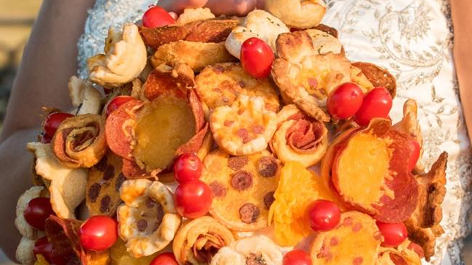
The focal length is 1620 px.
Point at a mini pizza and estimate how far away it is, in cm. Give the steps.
Position in the image: (377, 172)
Endpoints: (354, 128), (400, 222)
Apparent span = sqrt((400 - 354)**2 + (222 - 128)**2) = 105 px
Physical span ~ 8.5 cm
Depth = focal length * physical span / apparent span = 1620 * 8.5 / 105 = 131.1 cm
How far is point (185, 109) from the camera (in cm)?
135.3
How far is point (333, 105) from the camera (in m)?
1.32
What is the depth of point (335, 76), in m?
1.34
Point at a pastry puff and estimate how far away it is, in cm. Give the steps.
Position in the image: (146, 217)
Endpoints: (145, 179), (147, 255)
Apparent span = sqrt((147 - 145)**2 + (255 - 179)**2) = 76 px
Physical span ~ 6.2 cm
Depth = focal length * physical span / apparent span = 1620 * 6.2 / 76 = 132.2 cm
